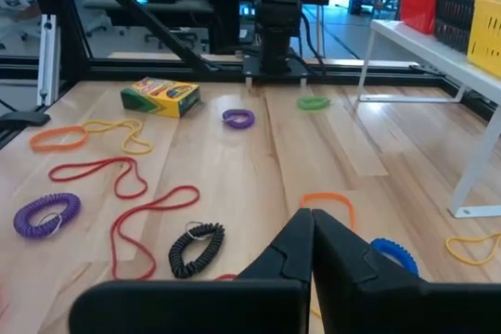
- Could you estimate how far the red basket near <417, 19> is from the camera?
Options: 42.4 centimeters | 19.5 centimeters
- 42.4 centimeters
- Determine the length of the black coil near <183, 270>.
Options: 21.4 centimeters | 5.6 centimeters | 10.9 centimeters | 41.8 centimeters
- 5.6 centimeters
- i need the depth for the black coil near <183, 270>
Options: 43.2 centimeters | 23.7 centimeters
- 23.7 centimeters
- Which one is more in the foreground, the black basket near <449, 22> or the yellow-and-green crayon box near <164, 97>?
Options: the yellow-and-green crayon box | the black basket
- the black basket
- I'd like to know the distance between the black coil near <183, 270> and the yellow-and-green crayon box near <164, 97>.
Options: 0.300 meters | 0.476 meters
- 0.300 meters
